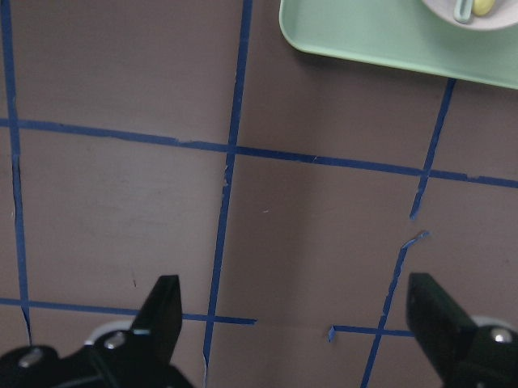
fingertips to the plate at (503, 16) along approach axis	0.283 meters
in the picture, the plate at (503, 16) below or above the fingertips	above
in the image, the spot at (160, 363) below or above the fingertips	below
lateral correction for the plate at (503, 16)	right
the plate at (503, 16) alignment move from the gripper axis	0.232 meters to the right; 0.171 meters up
